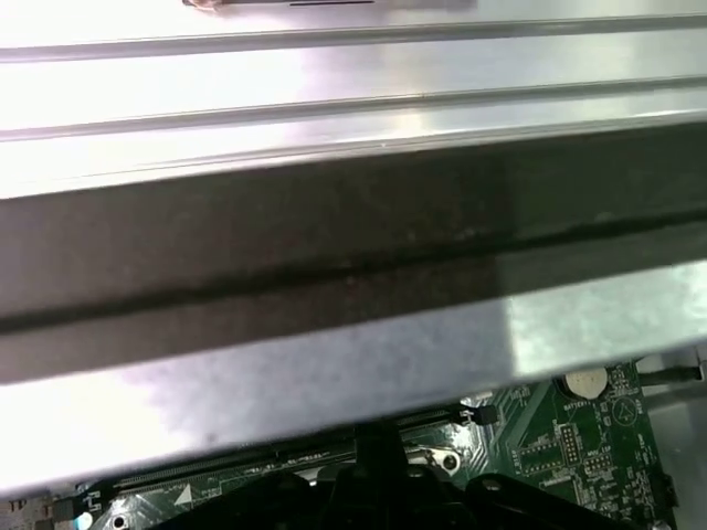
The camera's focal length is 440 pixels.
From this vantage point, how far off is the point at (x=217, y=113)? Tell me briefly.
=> Measured from the camera, the point at (x=217, y=113) is 0.21m away.
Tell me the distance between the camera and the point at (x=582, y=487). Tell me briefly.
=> The depth at the point at (x=582, y=487) is 0.18m.
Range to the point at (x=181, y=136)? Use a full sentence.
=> From the viewpoint of this photo, the point at (x=181, y=136) is 0.20m away.
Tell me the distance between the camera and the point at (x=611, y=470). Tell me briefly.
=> The depth of the point at (x=611, y=470) is 0.19m.
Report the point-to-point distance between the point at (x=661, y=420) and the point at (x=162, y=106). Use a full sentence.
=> The estimated distance from the point at (x=162, y=106) to the point at (x=661, y=420) is 0.28m.
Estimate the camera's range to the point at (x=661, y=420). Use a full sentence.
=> The camera sees the point at (x=661, y=420) at a depth of 0.21m.
